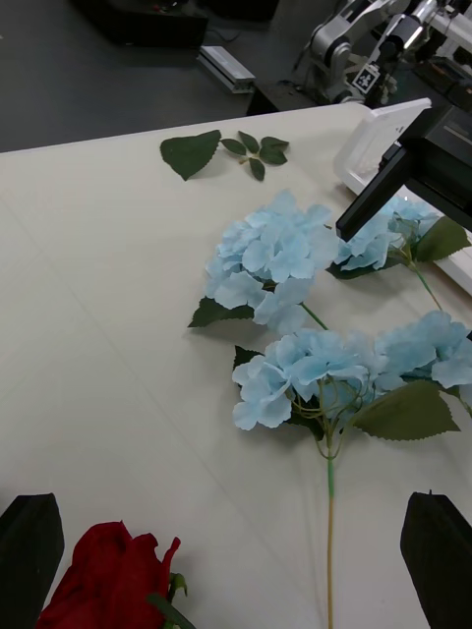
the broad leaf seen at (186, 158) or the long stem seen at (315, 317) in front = the long stem
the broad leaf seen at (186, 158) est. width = 3 inches
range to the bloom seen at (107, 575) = 8 inches
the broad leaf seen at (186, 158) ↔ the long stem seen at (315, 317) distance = 11 inches
